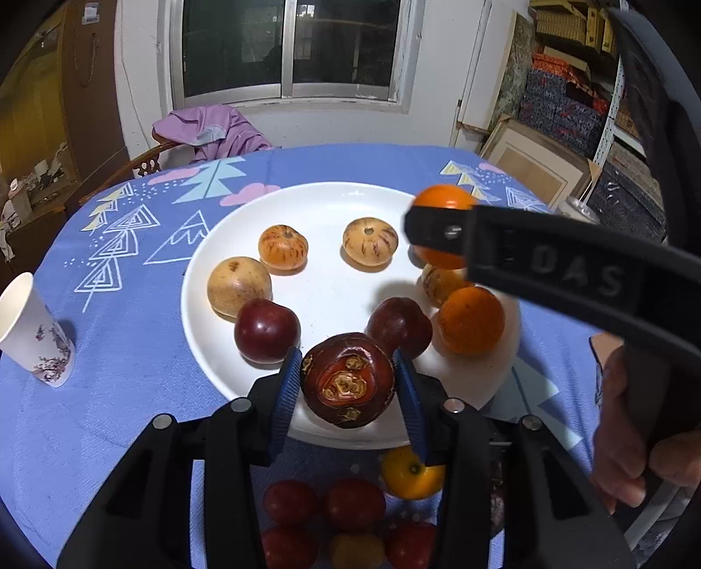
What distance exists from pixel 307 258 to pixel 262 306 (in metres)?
0.094

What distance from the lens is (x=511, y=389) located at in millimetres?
165

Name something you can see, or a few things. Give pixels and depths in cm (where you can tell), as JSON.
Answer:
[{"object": "blue tablecloth", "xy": [131, 350], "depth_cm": 15.8}, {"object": "tan fruit", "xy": [238, 286], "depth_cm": 16.0}, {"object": "orange", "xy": [443, 197], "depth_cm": 12.3}, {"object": "dark brown fruit", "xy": [348, 380], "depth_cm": 9.9}, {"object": "white plate", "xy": [332, 201], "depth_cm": 27.0}, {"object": "paper cup", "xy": [34, 332]}]

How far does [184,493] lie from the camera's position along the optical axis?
0.048 meters

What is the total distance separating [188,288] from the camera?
0.530ft

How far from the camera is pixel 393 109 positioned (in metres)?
1.083

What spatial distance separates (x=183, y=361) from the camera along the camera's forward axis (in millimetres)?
161

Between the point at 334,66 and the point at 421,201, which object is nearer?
the point at 421,201

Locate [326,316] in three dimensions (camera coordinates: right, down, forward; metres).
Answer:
(-0.014, 0.020, 0.194)

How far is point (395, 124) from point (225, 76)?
2.845ft

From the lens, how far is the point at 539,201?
391 mm

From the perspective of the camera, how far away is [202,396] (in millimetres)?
147

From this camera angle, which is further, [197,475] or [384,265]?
[384,265]

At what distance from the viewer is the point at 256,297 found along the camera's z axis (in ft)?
0.542

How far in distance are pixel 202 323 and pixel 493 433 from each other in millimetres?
162

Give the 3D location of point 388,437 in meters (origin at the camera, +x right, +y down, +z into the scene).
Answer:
(0.020, 0.072, 0.114)

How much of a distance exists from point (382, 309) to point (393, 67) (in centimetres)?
139.9

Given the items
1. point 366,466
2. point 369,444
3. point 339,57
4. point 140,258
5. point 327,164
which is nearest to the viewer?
point 369,444
